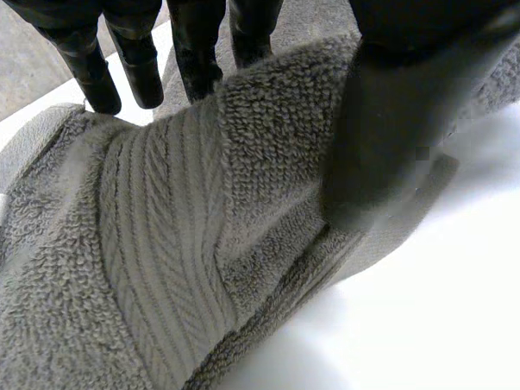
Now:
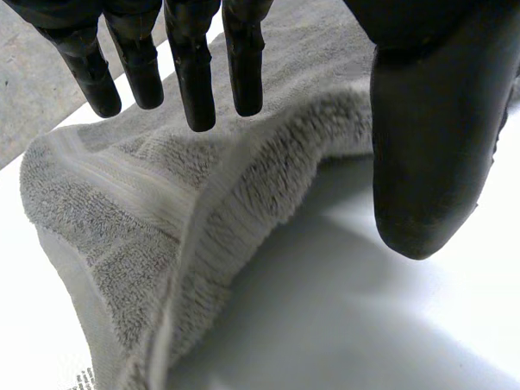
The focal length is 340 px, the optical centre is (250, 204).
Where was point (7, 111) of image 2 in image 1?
out of view
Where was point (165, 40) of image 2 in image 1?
hidden
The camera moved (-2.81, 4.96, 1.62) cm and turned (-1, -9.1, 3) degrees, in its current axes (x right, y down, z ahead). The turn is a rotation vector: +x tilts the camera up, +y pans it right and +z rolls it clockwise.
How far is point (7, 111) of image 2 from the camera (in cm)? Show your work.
Same point in image 1: out of view, so can't triangulate
Estimated depth ≈ 59.1 cm
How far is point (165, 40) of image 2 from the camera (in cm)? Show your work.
Same point in image 1: hidden, so can't triangulate
Estimated depth ≈ 70.1 cm
